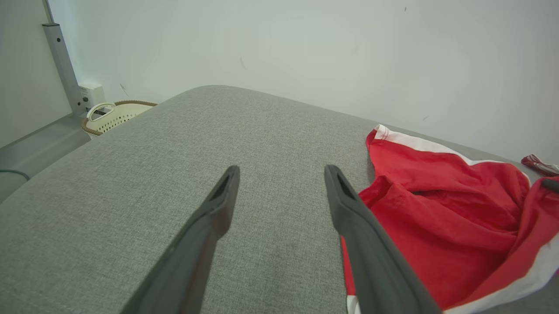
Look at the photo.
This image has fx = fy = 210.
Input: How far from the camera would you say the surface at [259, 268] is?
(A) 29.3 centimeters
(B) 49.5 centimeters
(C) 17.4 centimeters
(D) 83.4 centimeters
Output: C
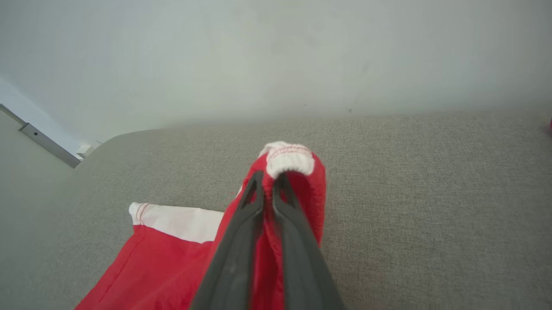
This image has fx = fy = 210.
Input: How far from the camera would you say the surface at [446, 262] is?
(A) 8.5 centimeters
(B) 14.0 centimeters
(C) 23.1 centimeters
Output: B
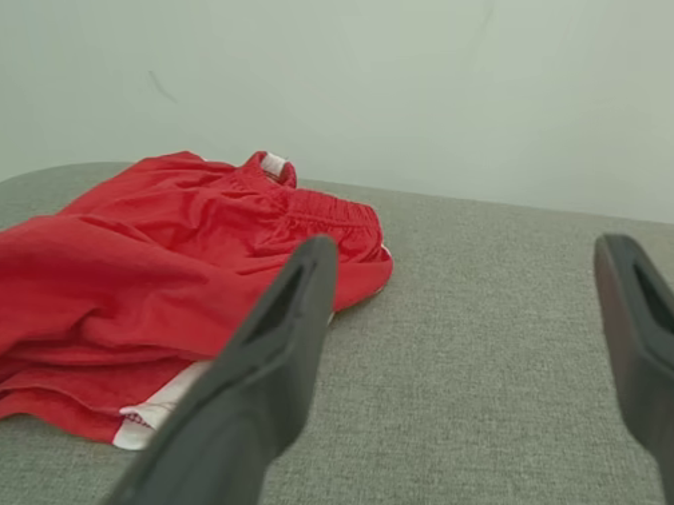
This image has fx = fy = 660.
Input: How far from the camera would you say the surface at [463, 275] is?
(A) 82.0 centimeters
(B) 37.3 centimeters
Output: B
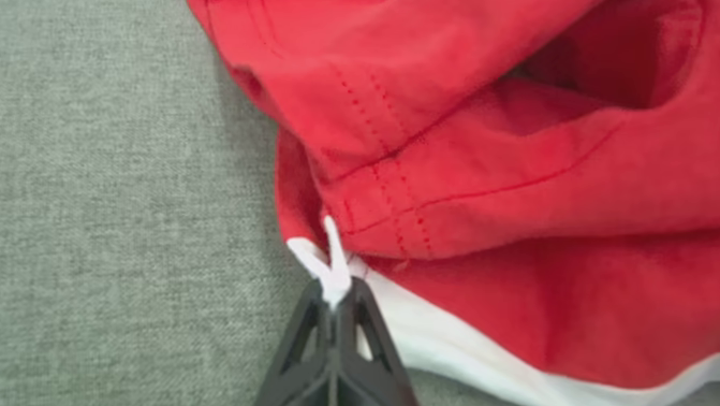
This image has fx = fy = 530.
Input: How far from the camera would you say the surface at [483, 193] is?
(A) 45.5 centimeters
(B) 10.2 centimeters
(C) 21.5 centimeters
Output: B
